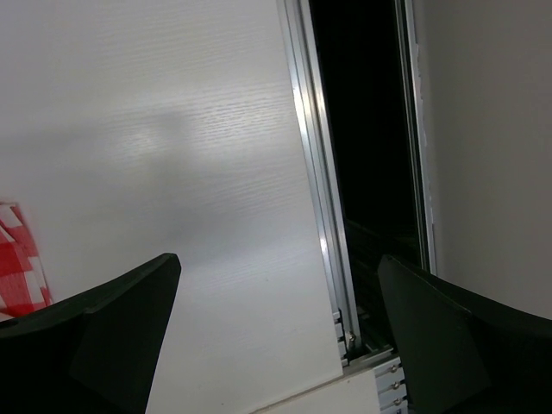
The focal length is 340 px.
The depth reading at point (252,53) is 327 mm.
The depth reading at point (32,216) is 302 mm.
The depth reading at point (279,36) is 332 mm.
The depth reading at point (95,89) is 295 mm.
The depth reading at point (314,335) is 422 mm.
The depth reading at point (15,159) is 289 mm.
